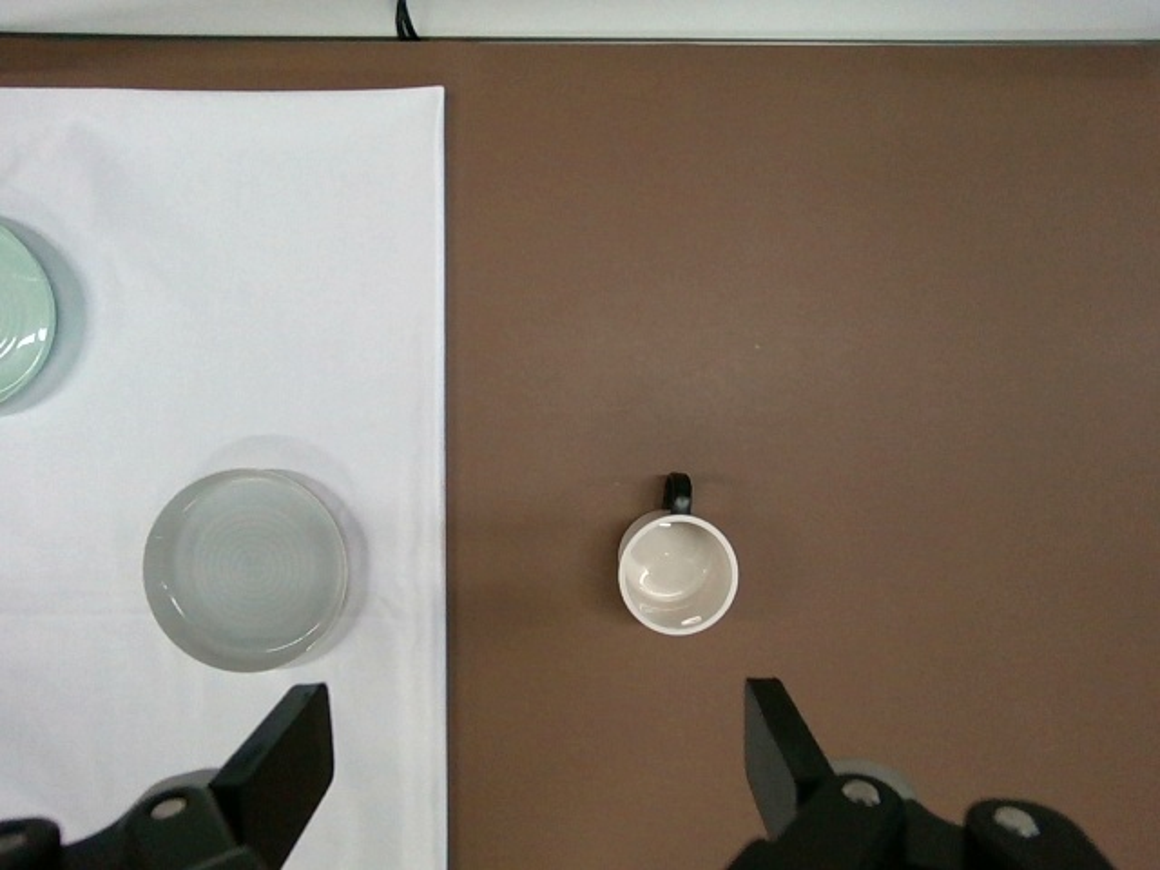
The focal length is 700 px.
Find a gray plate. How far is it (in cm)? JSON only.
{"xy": [247, 566], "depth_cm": 63.4}
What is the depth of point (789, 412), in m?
0.633
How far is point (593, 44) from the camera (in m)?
0.627
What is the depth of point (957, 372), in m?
0.629
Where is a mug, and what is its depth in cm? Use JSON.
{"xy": [678, 571], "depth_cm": 63.4}
